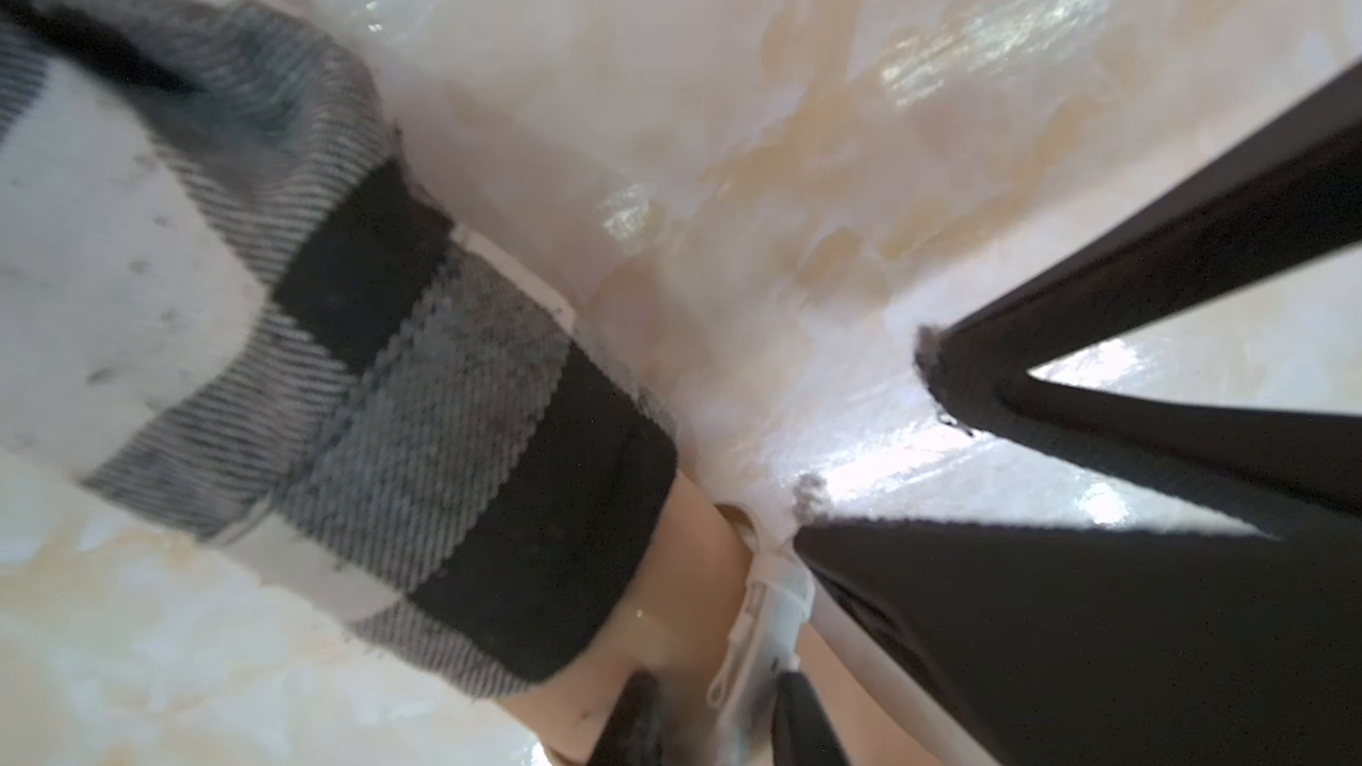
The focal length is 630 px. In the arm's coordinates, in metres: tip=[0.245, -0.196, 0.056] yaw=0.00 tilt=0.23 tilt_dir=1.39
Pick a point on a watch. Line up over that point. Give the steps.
Watch: at (753, 643)
Going straight down, the gripper lands at: (724, 684)
Error right in the image ≈ 0.005 m
Error up in the image ≈ 0.003 m
Image right, in the arm's axes = (cos(yaw), sin(yaw)) = (cos(0.00), sin(0.00)) = (1.000, 0.000)
Image up, in the arm's axes = (-sin(yaw), cos(yaw)) = (0.000, 1.000)
Move = error right · image right + error up · image up = 0.005 · (1.000, 0.000) + 0.003 · (0.000, 1.000) = (0.005, 0.003) m
Target = tip + move = (0.245, -0.196) + (0.005, 0.003) = (0.250, -0.193) m
Length of the move = √(0.005² + 0.003²) = 0.006 m
Lined up already (within 0.02 m)? 0.006 < 0.02, so yes
